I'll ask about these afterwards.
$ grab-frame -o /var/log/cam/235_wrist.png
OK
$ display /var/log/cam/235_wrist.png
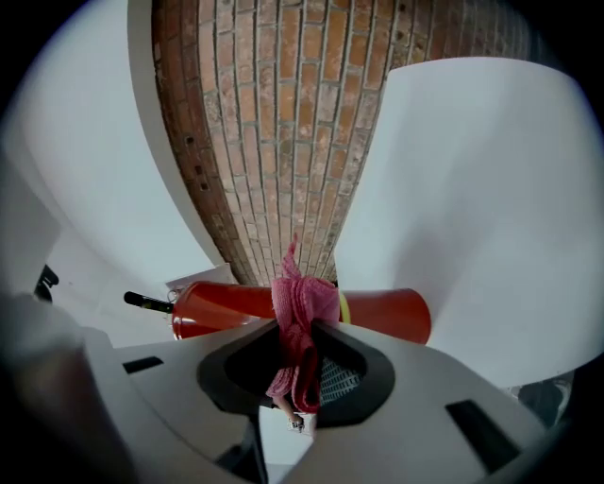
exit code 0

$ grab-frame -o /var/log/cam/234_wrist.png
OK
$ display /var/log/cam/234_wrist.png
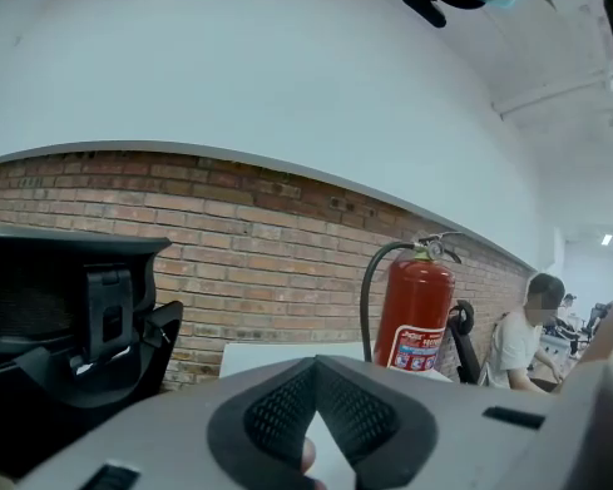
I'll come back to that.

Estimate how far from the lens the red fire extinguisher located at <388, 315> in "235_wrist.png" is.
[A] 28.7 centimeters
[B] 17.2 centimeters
B
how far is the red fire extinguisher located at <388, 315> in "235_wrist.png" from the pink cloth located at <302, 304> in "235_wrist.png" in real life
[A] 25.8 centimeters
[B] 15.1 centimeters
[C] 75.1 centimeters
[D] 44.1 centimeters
B
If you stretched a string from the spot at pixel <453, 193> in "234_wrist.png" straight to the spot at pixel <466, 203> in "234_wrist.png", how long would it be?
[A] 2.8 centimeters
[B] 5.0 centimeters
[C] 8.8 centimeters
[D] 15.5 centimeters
D
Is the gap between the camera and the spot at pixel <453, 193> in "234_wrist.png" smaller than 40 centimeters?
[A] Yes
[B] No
B
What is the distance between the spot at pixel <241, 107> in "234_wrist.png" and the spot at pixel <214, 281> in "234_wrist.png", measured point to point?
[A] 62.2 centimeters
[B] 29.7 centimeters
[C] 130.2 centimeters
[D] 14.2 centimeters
A
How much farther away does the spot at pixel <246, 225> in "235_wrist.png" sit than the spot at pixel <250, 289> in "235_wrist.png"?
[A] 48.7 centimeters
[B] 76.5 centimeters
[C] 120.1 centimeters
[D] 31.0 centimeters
A
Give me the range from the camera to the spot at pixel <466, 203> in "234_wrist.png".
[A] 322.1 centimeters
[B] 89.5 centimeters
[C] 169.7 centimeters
B
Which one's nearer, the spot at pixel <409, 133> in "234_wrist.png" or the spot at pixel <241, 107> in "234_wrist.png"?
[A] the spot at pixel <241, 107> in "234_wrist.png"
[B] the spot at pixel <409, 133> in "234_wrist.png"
A
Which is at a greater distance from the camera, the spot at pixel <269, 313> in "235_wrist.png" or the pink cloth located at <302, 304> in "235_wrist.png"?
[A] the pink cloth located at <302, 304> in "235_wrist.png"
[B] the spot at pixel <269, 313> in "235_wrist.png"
B
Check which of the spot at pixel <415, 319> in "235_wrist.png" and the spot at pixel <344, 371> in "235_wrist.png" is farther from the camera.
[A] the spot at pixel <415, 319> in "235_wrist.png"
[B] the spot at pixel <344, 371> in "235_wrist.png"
A
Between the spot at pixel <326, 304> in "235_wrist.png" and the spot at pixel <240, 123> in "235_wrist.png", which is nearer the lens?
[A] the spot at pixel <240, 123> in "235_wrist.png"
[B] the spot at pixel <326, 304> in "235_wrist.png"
B
